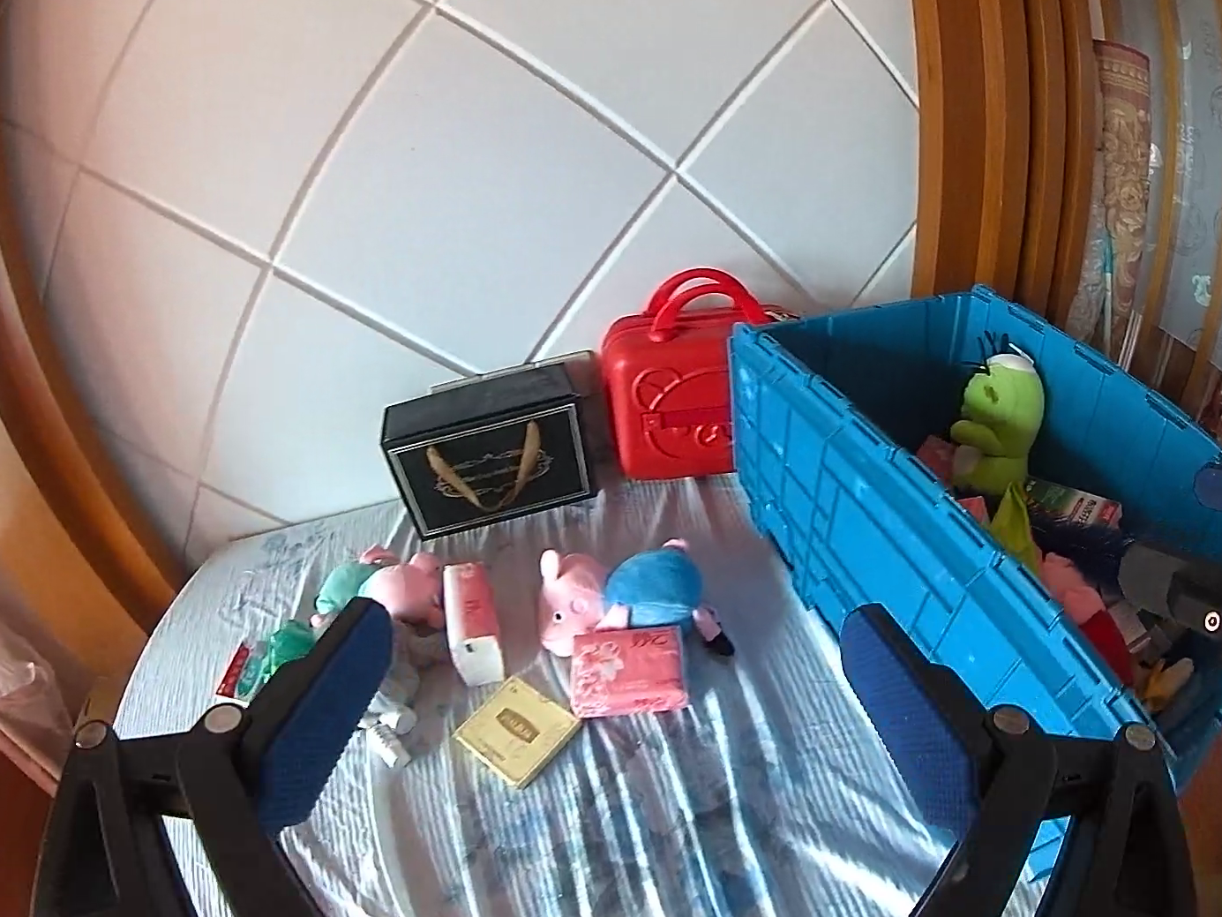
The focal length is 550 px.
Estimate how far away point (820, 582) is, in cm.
47.1
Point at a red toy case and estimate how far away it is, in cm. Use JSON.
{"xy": [675, 399], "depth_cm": 73.0}
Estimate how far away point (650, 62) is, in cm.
60.7
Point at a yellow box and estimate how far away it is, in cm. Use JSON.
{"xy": [516, 730], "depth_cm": 51.0}
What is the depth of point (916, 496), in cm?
33.0
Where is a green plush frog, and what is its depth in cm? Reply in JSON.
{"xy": [997, 425], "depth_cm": 50.7}
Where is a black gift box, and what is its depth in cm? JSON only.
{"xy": [490, 461], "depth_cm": 73.1}
